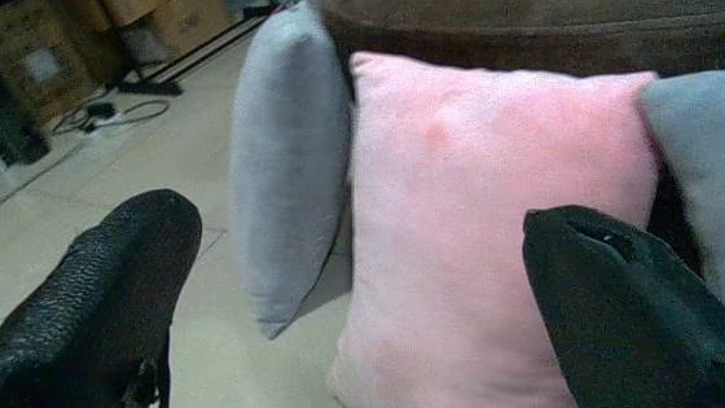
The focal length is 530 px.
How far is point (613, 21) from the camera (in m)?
0.375
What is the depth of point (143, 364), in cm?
7.5
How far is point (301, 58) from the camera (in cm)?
56.9
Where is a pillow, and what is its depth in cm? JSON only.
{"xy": [291, 117], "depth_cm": 60.0}
